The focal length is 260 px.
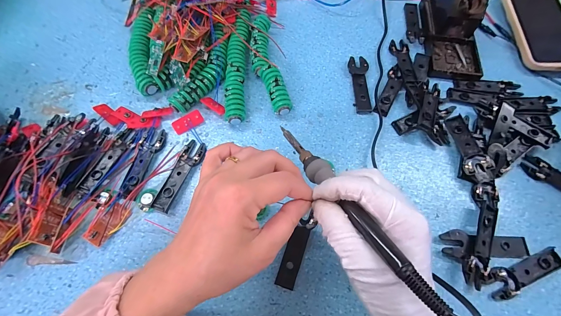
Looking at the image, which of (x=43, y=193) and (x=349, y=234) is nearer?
(x=349, y=234)

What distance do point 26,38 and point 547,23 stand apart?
81.0 centimetres

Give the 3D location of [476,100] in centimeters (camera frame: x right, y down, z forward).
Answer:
(27.2, -8.0, 36.1)

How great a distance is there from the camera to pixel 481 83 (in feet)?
1.225

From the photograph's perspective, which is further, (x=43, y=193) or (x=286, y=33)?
(x=286, y=33)

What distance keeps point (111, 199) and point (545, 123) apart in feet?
1.819

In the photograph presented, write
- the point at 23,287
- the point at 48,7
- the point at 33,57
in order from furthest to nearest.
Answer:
the point at 48,7
the point at 33,57
the point at 23,287

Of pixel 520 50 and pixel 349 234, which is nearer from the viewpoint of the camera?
pixel 349 234

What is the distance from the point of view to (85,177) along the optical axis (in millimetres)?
304

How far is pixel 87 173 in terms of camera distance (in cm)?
30.7

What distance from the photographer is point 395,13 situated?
0.438 meters

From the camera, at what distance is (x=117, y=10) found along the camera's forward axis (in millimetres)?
435

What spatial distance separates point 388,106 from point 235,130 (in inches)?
8.30

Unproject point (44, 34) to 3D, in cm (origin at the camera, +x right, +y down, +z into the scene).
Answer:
(-36.7, -19.2, 41.0)

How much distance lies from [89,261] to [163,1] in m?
0.354

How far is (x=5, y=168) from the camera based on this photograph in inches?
12.16

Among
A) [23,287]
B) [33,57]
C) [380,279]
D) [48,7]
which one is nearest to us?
[380,279]

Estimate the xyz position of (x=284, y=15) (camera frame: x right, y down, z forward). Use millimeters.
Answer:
(8, -235, 432)

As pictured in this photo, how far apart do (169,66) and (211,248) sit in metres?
0.275

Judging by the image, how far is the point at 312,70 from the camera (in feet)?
1.274

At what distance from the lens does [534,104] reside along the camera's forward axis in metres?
0.357

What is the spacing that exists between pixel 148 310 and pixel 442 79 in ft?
1.439

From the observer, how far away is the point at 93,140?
328mm
